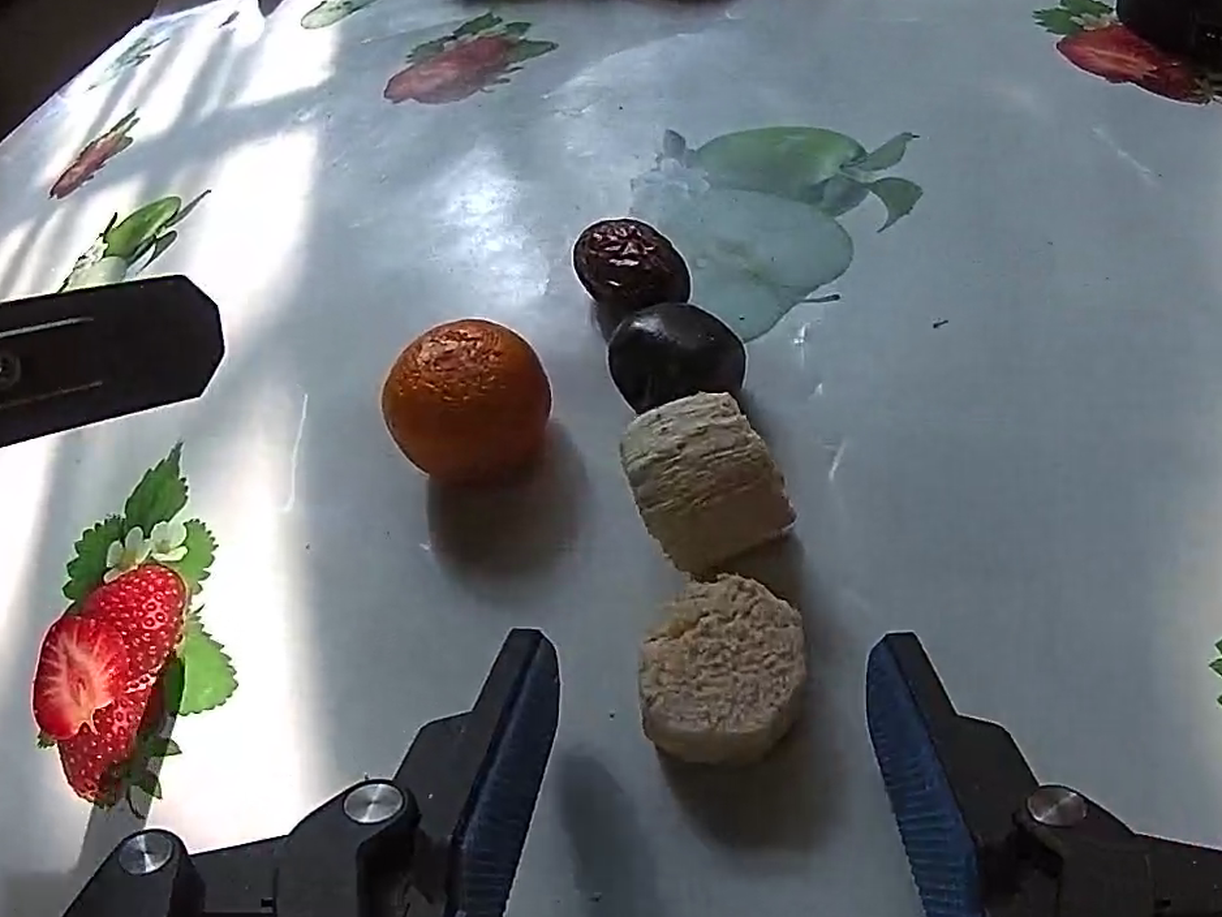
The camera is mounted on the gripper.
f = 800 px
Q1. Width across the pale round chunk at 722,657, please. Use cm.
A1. Around 2.5 centimeters

